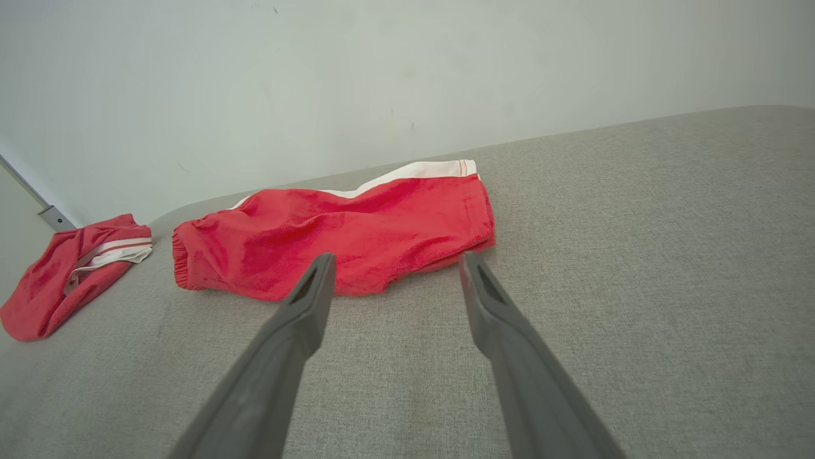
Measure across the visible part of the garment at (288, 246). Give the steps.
Real size ≈ 28.3 cm
Edge pixels: (174, 267), (491, 210)
Size in pixels = √((491 - 174)² + (267 - 210)²) = 322 px
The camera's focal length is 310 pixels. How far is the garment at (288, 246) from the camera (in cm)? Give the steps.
Depth = focal length · real size / size in pixels = 310 · 28.3 / 322 = 27.2 cm
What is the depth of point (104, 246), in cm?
38.8
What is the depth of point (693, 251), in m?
0.200
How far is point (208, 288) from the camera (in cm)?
27.6
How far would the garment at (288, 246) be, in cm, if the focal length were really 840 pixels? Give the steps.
Depth = focal length · real size / size in pixels = 840 · 28.3 / 322 = 73.8 cm
